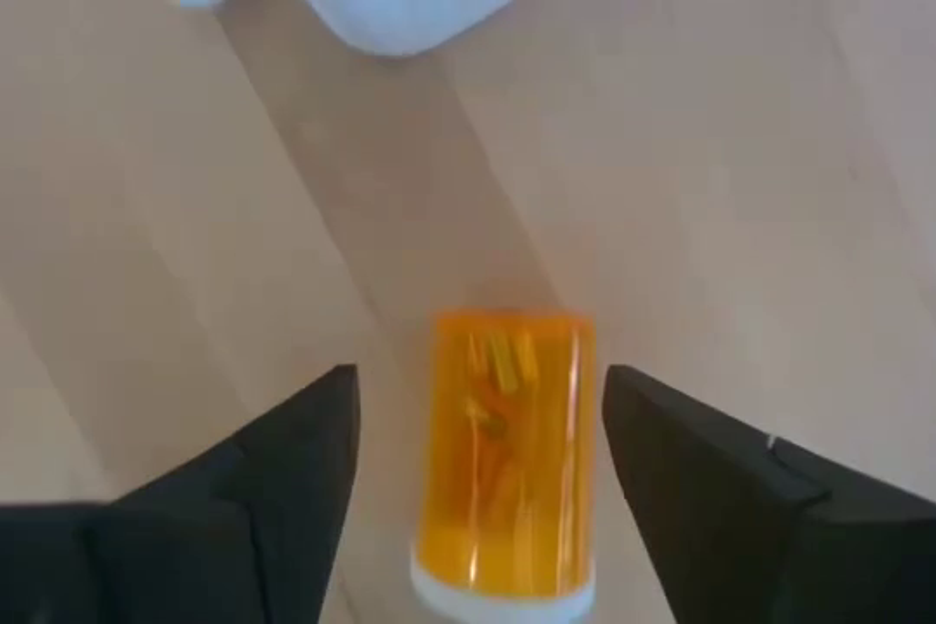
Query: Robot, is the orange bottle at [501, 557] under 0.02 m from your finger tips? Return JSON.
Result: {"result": false}
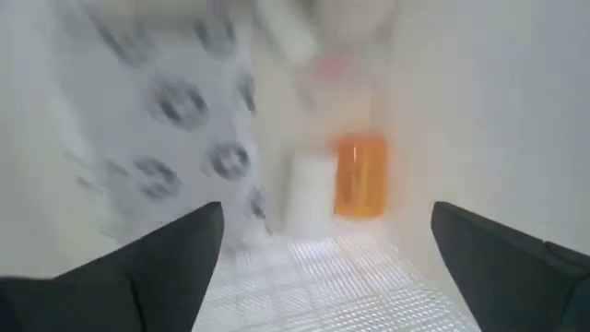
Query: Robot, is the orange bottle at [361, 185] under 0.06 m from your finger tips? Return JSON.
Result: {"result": false}
